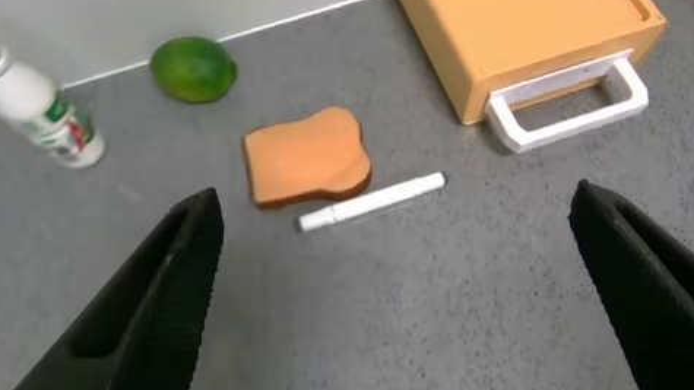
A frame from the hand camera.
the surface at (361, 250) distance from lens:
17.3 in
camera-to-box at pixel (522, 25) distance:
17.2 in
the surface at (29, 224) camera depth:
18.6 in
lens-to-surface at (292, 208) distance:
18.2 in
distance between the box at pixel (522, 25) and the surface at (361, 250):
10.1 in
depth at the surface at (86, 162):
19.2 in
